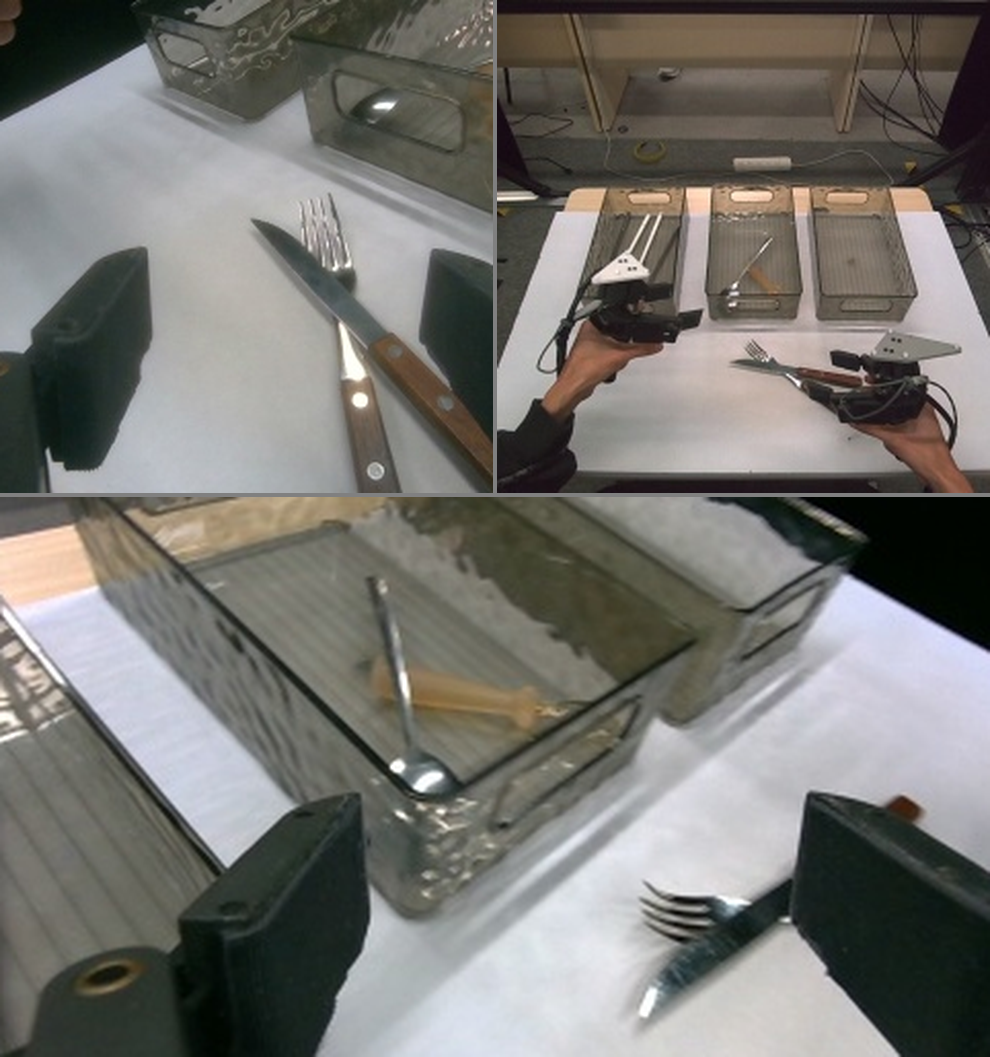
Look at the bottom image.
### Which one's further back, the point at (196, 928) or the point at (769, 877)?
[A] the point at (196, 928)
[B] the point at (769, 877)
B

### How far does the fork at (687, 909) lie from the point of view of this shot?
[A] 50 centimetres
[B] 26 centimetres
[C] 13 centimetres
B

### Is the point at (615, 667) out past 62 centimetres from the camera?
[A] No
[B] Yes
A

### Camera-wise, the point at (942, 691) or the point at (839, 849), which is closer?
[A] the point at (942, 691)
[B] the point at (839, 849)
B

